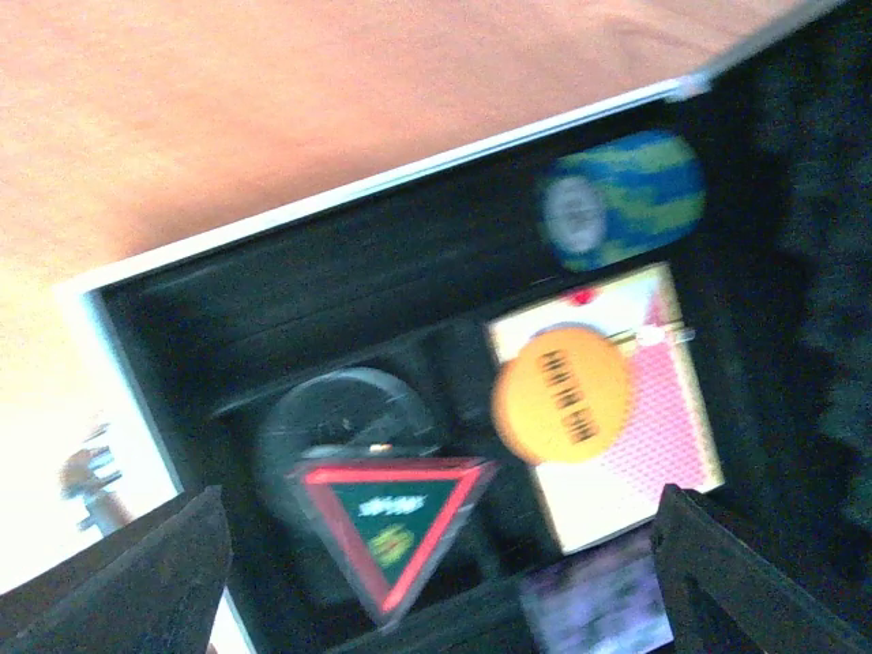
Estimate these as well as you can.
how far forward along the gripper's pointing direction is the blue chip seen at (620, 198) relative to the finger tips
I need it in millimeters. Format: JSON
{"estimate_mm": 102}
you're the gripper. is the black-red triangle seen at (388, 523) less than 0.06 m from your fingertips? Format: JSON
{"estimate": false}
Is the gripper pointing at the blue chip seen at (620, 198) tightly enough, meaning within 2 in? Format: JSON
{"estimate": false}
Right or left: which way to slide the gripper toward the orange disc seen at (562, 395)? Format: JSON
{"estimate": "right"}
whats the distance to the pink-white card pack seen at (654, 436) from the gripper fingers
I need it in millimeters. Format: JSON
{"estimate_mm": 131}
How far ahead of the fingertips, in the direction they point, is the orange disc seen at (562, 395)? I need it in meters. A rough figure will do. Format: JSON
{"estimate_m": 0.09}
